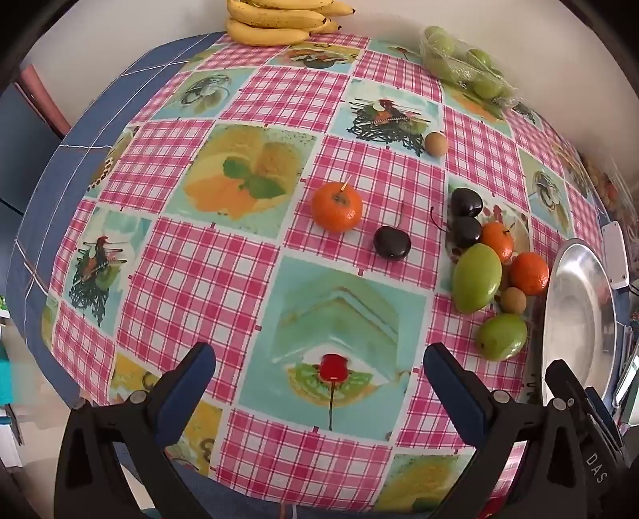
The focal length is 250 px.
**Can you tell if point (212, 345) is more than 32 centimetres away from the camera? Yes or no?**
no

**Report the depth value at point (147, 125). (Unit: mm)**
The depth is 222 millimetres.

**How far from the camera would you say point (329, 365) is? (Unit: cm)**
Maybe 16.2 centimetres.

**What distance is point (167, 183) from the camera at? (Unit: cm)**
The camera is 19.8 centimetres from point (167, 183).

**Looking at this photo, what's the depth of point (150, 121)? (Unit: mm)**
Roughly 223 millimetres from the viewpoint.

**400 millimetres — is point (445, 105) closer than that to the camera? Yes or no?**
yes

